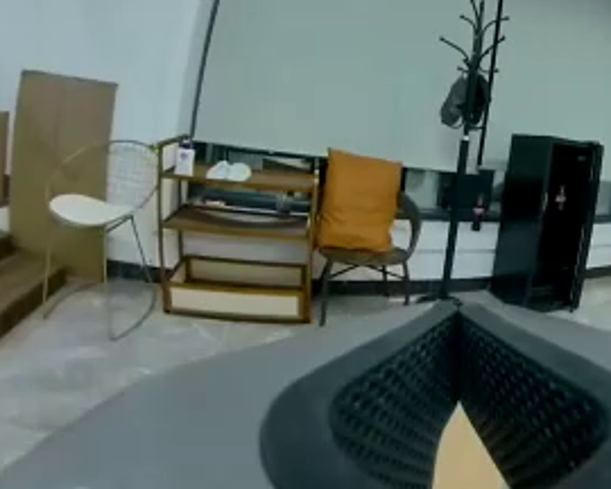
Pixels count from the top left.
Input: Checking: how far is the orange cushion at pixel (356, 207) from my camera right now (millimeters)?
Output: 1749 millimeters
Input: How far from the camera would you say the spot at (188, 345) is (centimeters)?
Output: 163.6 centimeters
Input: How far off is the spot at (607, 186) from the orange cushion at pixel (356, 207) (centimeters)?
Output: 256.3 centimeters
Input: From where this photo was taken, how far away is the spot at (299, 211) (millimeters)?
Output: 2111 millimeters
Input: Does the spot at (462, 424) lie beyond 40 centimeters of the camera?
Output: Yes
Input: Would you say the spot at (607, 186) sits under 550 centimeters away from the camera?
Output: Yes
